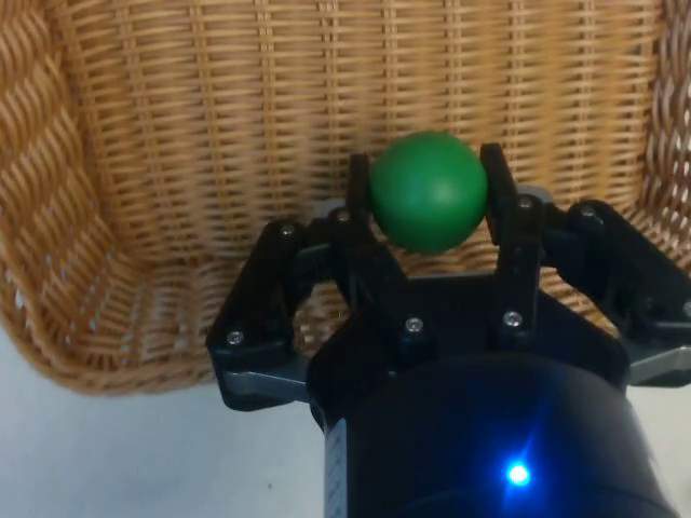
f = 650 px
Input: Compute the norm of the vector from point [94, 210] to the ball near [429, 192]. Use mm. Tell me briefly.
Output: Straight line: 154 mm.
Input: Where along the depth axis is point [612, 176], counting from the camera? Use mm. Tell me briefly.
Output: Point [612, 176] sits about 303 mm away.
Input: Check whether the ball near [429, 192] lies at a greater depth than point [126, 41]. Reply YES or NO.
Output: NO.
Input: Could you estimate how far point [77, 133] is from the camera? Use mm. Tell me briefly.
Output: It's 268 mm away.
